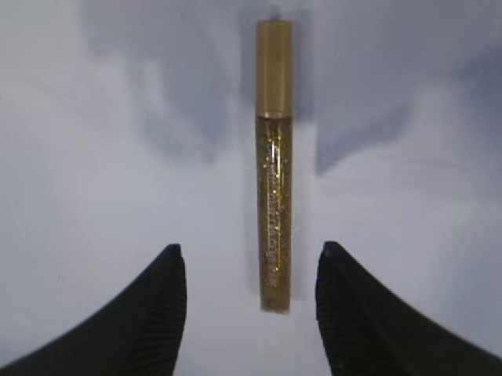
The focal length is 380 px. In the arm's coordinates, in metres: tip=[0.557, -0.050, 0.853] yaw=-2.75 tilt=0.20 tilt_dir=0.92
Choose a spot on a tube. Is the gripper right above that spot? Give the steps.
Tube: pixel (274, 164)
Spot straight below the gripper: (263, 190)
Gap right in the picture ≈ 0.003 m
Gap up in the picture ≈ 0.011 m
Picture right, in the arm's axes = (cos(yaw), sin(yaw)) = (cos(-2.75), sin(-2.75)) = (-0.924, -0.382)
Picture up, in the arm's axes = (-sin(yaw), cos(yaw)) = (0.382, -0.924)
Move = gap right * picture right + gap up * picture up = 0.003 * (-0.924, -0.382) + 0.011 * (0.382, -0.924) = (0.001, -0.011) m
New position = tip + move = (0.557, -0.050) + (0.001, -0.011) = (0.558, -0.061) m
Distance to move = sqrt(0.001^2 + (-0.011)^2) = 0.011 m
Lined up (within 0.02 m)? 0.011 < 0.02, so yes
